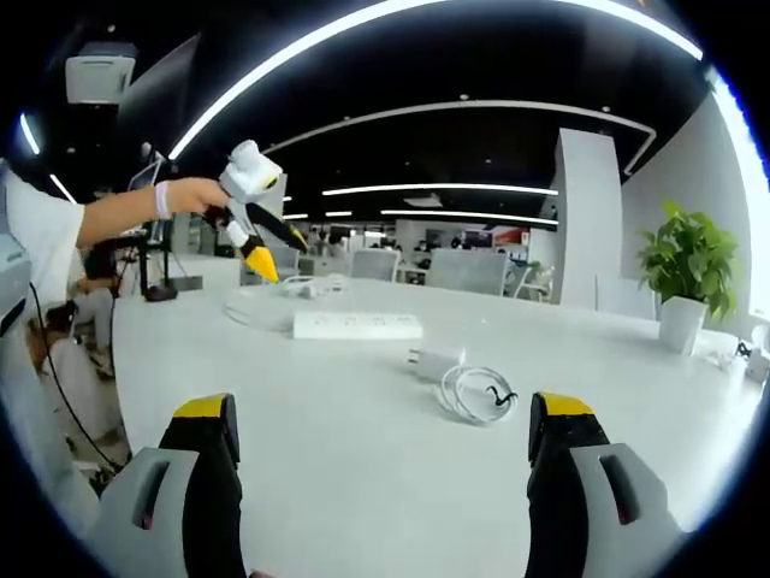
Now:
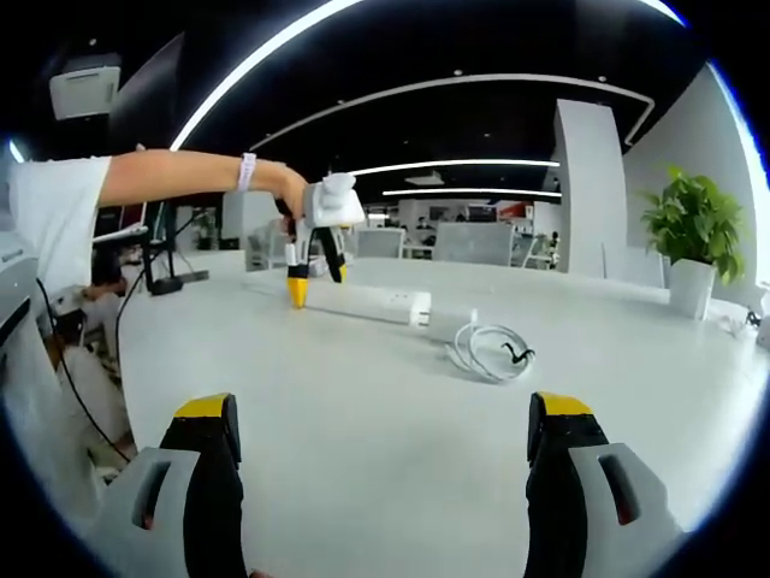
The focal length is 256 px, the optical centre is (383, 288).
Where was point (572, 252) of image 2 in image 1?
[565, 282]
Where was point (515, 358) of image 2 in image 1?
[499, 400]
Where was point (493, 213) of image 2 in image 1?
[489, 239]
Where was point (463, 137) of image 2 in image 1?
[464, 162]
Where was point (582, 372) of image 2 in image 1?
hidden
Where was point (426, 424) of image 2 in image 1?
[408, 461]
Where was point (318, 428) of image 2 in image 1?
[305, 458]
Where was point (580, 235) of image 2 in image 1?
[574, 264]
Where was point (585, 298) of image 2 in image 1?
[575, 331]
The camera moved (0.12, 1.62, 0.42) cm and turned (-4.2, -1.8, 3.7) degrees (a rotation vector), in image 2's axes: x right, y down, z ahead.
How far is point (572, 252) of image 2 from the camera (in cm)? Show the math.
In image 1: (565, 282)
Lens distortion: too large to triangulate
Depth by eye ≈ 194.6 cm
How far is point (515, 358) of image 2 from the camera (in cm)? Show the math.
In image 1: (499, 400)
Lens distortion: too large to triangulate
Depth by eye ≈ 20.2 cm
